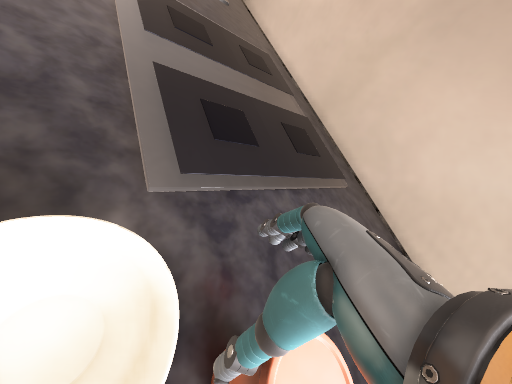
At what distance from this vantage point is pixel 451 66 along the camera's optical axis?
468mm

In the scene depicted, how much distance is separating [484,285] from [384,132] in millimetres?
419

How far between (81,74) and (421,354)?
1.358ft

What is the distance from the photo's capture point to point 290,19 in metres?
0.820

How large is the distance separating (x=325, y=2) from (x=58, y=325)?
1.017 m

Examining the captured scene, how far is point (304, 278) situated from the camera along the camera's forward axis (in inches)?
3.59

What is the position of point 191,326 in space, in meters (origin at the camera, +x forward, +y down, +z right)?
(0.196, 0.131, -0.063)

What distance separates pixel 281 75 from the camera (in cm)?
72.8

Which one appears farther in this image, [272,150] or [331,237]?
[272,150]

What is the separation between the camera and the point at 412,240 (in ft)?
1.745

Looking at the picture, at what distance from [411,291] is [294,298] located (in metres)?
0.044

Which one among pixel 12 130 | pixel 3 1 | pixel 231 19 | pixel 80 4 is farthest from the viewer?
pixel 231 19

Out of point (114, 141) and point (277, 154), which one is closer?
point (114, 141)

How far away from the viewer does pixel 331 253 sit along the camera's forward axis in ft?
0.303

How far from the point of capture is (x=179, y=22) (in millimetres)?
487

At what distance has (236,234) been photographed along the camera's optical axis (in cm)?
28.1

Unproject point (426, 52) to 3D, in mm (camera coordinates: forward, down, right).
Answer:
(501, -347, 425)

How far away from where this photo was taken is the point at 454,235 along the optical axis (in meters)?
0.471

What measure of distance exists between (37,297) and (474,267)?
2.358ft

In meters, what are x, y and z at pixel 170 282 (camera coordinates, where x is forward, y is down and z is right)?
(0.156, 0.070, -0.066)

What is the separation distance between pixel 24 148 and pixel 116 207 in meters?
0.099

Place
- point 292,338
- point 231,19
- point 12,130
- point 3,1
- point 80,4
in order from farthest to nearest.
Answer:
point 231,19 > point 80,4 > point 3,1 > point 12,130 > point 292,338
